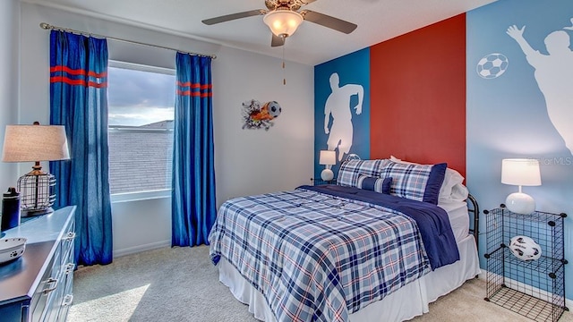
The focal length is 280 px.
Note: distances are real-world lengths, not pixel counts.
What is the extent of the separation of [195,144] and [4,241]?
95.3 inches

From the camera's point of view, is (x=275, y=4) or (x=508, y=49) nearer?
(x=275, y=4)

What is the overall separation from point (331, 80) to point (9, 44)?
3.84 m

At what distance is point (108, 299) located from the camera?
7.72 feet

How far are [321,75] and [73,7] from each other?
3.40 metres

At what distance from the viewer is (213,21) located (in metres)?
2.16

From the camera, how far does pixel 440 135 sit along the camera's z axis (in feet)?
10.4

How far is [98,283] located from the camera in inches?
103

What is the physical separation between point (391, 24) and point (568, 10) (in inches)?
58.4

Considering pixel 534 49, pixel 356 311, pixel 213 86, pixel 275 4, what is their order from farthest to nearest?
pixel 213 86 > pixel 534 49 > pixel 275 4 > pixel 356 311

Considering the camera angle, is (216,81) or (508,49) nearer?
(508,49)

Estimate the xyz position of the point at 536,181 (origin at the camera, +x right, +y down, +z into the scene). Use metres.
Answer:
(1.97, 0.16, 2.17)

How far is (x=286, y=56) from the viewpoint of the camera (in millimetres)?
4418

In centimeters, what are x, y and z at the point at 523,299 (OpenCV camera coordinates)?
(207, 121, 241)

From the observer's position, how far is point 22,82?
2.68m

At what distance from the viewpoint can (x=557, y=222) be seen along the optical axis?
2.33 metres

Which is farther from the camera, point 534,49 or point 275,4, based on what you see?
point 534,49

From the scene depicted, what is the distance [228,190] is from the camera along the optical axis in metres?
4.02

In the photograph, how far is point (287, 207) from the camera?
250 centimetres

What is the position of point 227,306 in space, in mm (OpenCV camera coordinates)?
(-480, 1190, 2258)

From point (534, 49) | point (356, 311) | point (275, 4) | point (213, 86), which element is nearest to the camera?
point (356, 311)

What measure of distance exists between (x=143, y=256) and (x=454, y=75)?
13.4 ft

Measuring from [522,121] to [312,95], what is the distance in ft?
9.95
